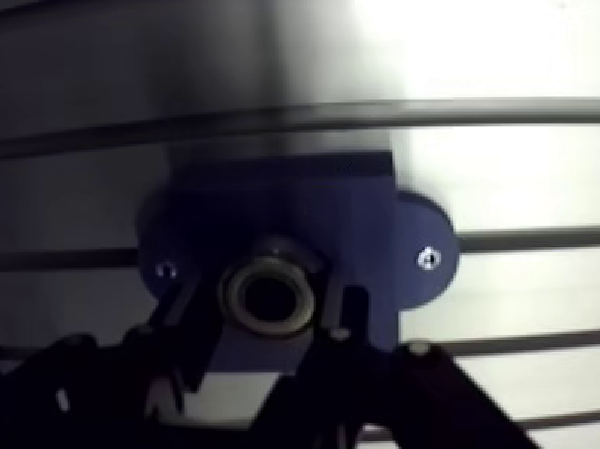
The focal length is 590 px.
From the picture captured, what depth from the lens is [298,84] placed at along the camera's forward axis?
0.189m

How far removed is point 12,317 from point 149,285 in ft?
0.279

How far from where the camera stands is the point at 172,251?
0.210m

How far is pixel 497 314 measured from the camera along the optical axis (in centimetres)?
22.1

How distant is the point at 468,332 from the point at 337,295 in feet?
0.280

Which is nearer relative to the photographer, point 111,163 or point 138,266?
point 111,163

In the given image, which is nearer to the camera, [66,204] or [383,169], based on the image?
[383,169]

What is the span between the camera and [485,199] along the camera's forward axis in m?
0.200

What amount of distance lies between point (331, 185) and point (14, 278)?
154 millimetres

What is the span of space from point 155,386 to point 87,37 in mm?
128

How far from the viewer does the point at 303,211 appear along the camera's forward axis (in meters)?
0.183

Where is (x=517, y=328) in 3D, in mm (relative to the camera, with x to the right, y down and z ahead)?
(88, 43, 223)

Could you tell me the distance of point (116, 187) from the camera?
0.212 metres

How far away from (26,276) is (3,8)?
0.114 meters

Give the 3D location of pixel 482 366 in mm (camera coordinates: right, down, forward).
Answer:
(76, 60, 233)

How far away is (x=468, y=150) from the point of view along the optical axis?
19.3 centimetres

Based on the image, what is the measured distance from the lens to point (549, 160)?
191 mm

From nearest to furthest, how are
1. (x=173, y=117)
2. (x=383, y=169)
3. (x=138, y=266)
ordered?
(x=383, y=169) → (x=173, y=117) → (x=138, y=266)

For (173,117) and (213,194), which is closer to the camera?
(213,194)

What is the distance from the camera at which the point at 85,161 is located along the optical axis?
0.686 ft

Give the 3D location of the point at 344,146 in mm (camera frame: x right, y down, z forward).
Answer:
(15, -27, 197)

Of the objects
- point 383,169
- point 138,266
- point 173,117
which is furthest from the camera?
point 138,266

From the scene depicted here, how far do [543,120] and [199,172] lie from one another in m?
0.120
